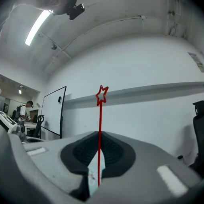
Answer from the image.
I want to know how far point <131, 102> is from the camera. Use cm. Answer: 82.6
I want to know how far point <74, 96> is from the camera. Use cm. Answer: 108.0
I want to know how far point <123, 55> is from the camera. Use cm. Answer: 90.1
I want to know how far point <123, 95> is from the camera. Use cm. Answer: 89.0
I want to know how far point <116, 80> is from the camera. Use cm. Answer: 82.7
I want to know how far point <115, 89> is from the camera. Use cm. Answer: 80.0
